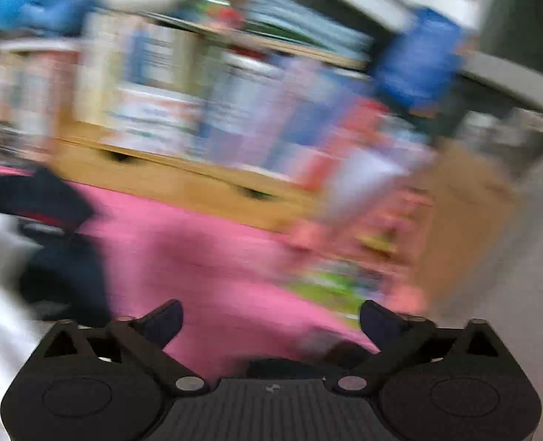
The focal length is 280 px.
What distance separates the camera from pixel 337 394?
0.166 feet

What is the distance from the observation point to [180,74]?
0.376 m

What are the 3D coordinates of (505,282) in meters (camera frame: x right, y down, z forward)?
(0.329, 0.081, 0.275)

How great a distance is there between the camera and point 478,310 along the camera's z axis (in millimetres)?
306

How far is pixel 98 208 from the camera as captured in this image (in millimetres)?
344

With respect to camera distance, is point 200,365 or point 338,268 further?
point 338,268

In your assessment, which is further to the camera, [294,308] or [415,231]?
[294,308]

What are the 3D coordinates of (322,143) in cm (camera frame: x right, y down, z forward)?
(8.3, -12.8, 43.9)

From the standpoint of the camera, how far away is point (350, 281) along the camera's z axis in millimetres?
328

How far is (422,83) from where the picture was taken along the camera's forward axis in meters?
0.345

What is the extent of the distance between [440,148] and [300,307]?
0.335m

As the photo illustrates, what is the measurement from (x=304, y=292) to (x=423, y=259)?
0.518 ft

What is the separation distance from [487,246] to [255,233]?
36.3cm

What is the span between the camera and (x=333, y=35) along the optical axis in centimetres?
36.6

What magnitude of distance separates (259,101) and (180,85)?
0.387 feet

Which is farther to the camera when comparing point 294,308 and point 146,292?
point 294,308

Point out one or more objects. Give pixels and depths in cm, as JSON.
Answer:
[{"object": "wooden shelf", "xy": [177, 178], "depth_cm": 39.9}]

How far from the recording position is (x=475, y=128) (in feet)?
1.126
